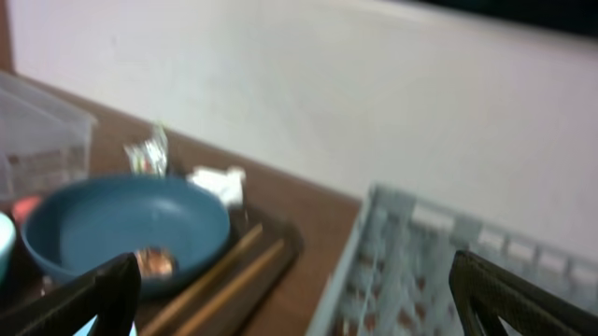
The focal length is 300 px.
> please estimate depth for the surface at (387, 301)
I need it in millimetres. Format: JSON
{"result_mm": 364}
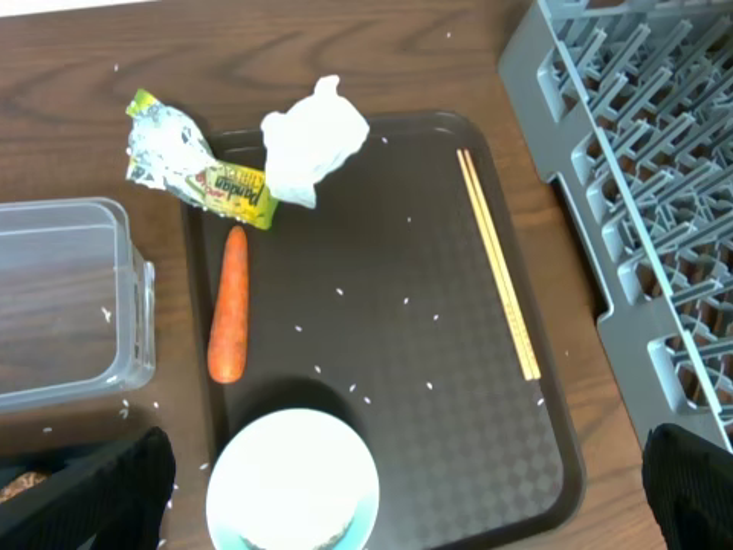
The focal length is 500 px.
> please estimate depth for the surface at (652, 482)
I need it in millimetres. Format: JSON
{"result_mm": 89}
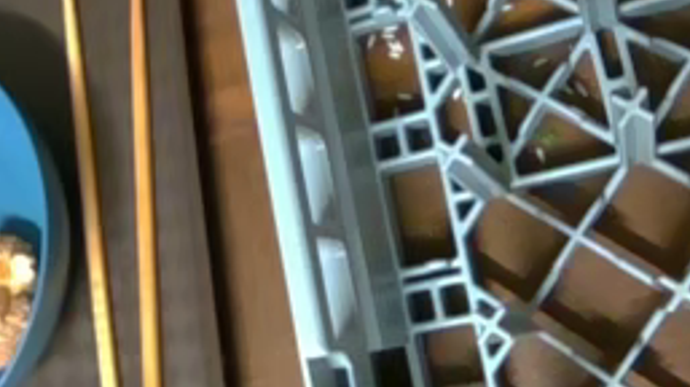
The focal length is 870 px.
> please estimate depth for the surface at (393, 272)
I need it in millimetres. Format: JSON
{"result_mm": 346}
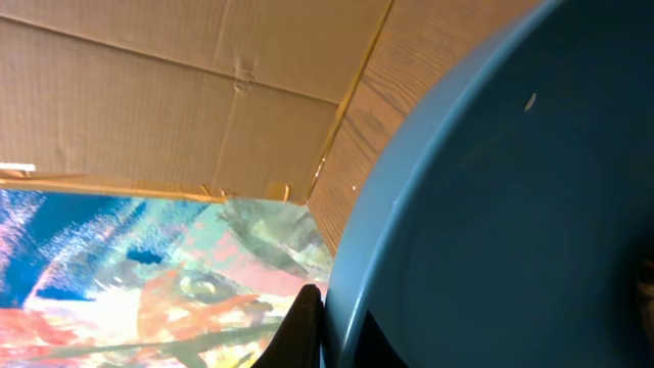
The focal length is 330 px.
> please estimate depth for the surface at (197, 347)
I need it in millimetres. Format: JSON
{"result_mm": 840}
